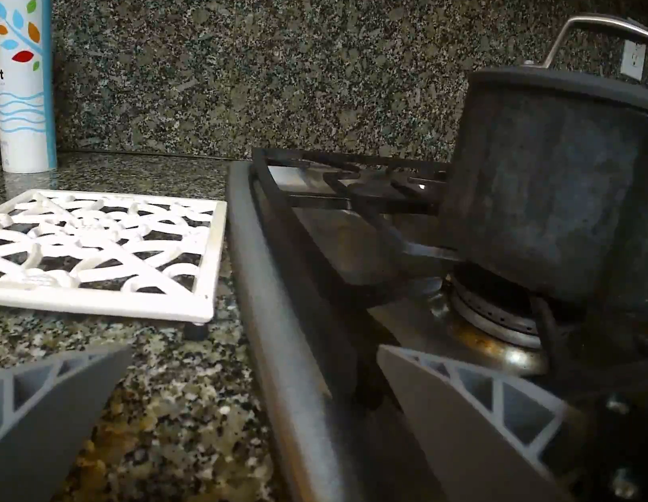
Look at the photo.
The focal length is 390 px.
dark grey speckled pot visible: true
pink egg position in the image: pink egg not found
